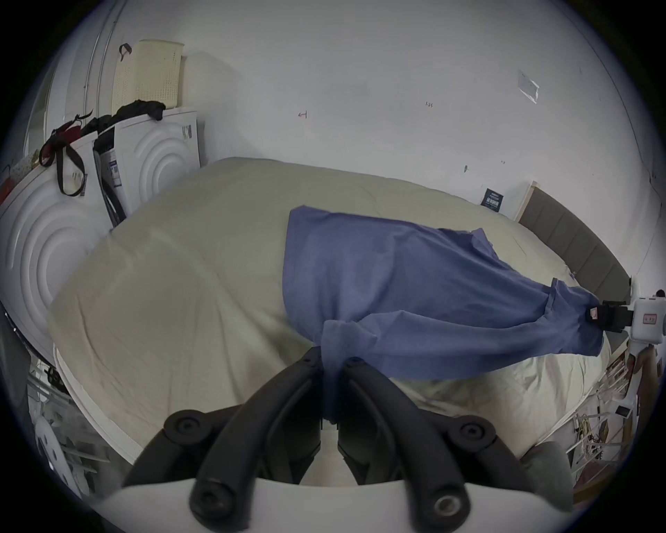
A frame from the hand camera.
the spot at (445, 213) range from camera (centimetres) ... 67
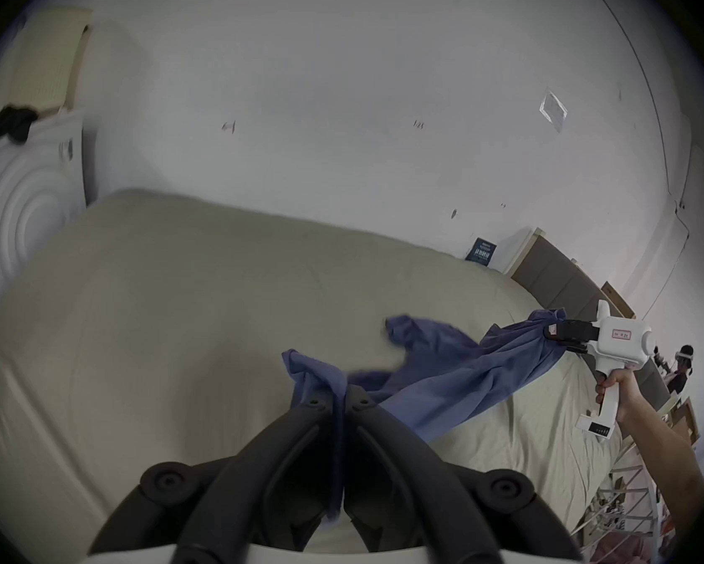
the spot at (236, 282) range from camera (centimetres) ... 44
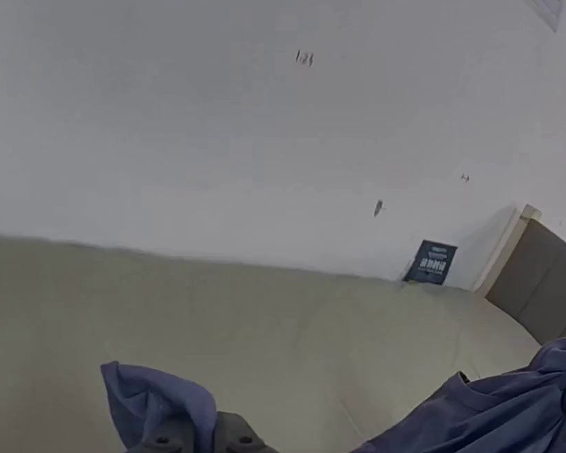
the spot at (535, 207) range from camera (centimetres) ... 131
